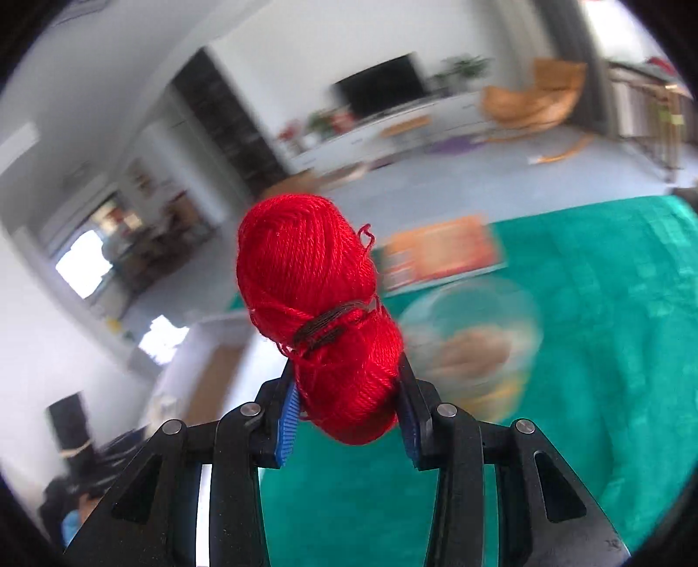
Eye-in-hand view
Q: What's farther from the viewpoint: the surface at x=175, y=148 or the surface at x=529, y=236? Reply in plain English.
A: The surface at x=175, y=148 lies farther out.
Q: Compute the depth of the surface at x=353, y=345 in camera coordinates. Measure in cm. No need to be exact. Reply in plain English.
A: Close to 9 cm.
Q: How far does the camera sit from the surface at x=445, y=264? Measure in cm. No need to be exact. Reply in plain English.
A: Roughly 45 cm from the viewpoint.
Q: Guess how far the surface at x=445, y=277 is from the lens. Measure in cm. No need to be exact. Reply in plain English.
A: Roughly 43 cm.
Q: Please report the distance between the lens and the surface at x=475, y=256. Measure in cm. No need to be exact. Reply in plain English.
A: Estimated at 42 cm.
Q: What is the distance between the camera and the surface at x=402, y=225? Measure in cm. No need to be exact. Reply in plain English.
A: 165 cm or so.
